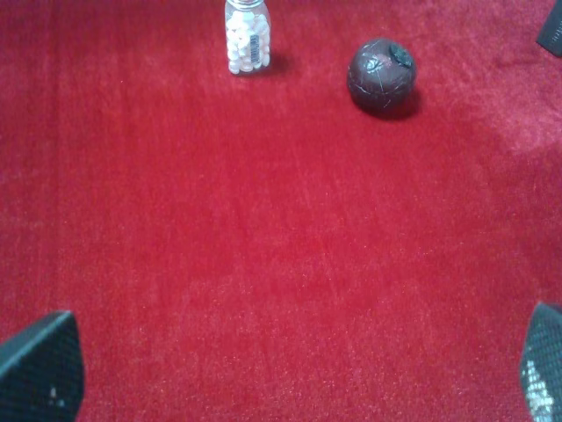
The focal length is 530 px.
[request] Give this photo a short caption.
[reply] Bottle and dark ball on red cloth
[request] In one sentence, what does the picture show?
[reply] The picture shows a clear bottle of pale pellets and a dark round object on a red cloth, seen between two gripper fingers.
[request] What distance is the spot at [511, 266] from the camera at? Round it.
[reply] 0.41 m
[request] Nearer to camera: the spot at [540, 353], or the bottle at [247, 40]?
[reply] the spot at [540, 353]
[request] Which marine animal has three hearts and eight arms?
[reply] An octopus
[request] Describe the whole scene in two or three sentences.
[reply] A red, velvety cloth fills most of the view. Near the top are a clear bottle of small pale pellets and a dark, round object with a scuffed surface, with part of a black object in the upper right corner. Dark, textured gripper fingers show at the lower left and lower right edges.
